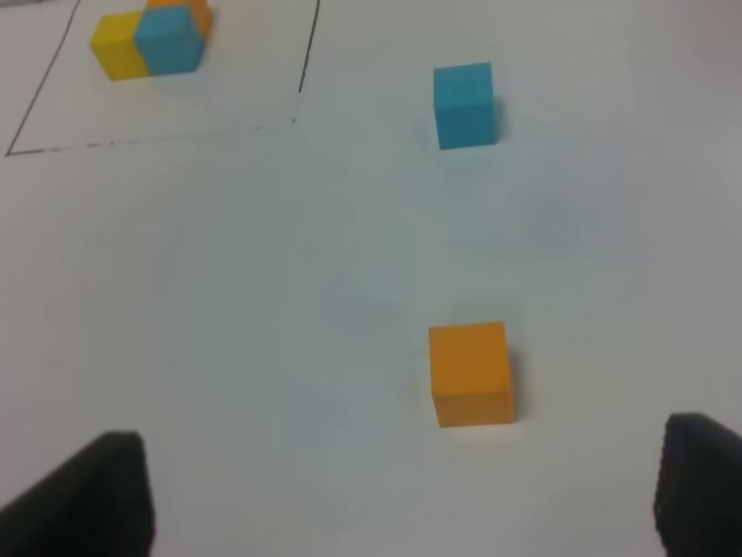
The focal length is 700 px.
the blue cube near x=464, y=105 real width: 4.0 cm
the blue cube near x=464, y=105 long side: 5.6 cm
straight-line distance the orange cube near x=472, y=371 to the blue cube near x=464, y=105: 20.0 cm
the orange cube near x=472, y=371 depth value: 35.4 cm
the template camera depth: 59.5 cm
